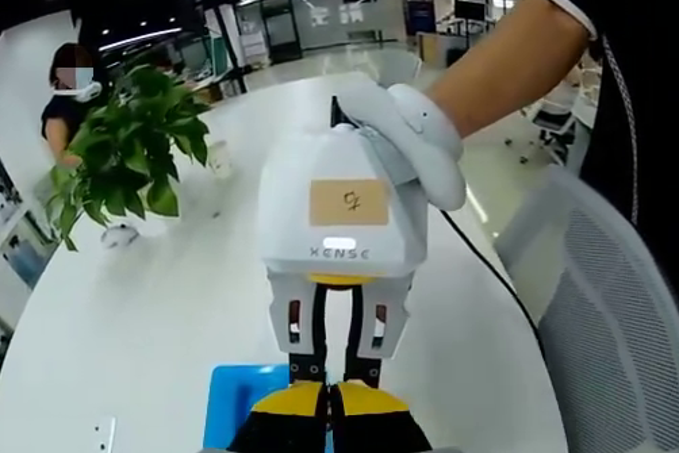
Which is nearer the right edge of the frame, the tan sticker at (356, 202) or the potted plant at (125, 144)? Format: JSON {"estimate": "the tan sticker"}
A person faces the camera. To push the tan sticker at (356, 202) toward the potted plant at (125, 144), which way should they slide it, their left or right? Format: JSON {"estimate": "right"}
